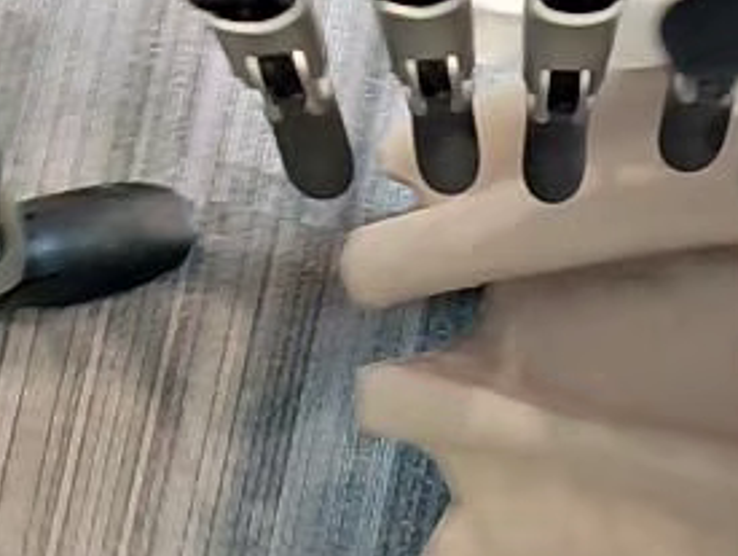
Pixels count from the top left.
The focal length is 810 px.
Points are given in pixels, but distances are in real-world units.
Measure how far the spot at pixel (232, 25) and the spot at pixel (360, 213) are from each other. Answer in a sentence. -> The direct distance between the spot at pixel (232, 25) and the spot at pixel (360, 213) works out to 438 mm.
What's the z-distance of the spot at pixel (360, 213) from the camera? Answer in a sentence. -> The depth of the spot at pixel (360, 213) is 565 mm.
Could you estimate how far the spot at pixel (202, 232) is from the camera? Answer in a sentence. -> The spot at pixel (202, 232) lies at roughly 544 mm from the camera.
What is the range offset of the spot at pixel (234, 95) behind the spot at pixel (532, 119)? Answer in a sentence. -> Seen from the camera, the spot at pixel (234, 95) lies further off than the spot at pixel (532, 119) by about 384 mm.
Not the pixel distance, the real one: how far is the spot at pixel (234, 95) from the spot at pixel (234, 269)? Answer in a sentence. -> The Euclidean distance from the spot at pixel (234, 95) to the spot at pixel (234, 269) measures 114 mm.
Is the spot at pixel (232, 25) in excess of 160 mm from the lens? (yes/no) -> No.
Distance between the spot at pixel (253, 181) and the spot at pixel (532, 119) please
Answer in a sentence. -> A string stretched from the spot at pixel (253, 181) to the spot at pixel (532, 119) would measure 402 mm.
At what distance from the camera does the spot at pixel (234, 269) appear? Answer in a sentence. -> In camera coordinates, the spot at pixel (234, 269) has a depth of 547 mm.
